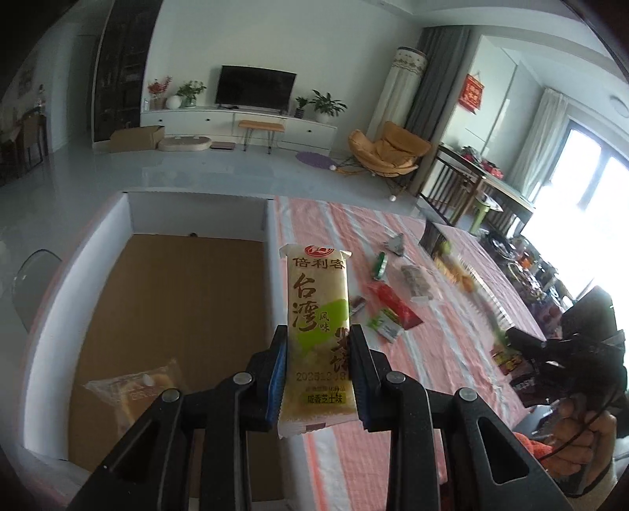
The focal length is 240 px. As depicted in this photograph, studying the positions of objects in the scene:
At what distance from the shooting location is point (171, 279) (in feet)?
1.152

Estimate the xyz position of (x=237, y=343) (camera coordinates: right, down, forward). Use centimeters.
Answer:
(-11.2, 10.2, 31.2)

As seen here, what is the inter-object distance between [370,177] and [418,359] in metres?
2.453

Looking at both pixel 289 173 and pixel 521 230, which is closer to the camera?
pixel 289 173

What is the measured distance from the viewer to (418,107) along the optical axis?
6.965 ft

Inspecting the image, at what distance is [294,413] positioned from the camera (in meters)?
0.095

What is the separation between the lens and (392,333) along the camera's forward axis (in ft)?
1.274

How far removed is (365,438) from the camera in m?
0.257

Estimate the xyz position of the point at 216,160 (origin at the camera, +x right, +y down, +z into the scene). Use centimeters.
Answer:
(-94.9, -102.3, 196.9)

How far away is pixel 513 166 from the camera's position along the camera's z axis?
2.323 meters

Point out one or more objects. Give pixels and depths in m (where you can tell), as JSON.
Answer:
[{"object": "bagged bread", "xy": [133, 389], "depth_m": 0.191}, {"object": "box", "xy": [75, 298]}, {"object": "yellow cake bar", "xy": [319, 338], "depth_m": 0.115}]

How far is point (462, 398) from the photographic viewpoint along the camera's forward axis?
65 mm

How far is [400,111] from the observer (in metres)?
2.236

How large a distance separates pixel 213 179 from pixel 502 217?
3340 mm

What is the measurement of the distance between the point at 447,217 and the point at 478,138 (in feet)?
3.996

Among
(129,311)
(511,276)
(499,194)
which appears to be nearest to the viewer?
(129,311)

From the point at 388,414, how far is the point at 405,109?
3.039 metres

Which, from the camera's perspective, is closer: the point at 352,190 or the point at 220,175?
the point at 220,175
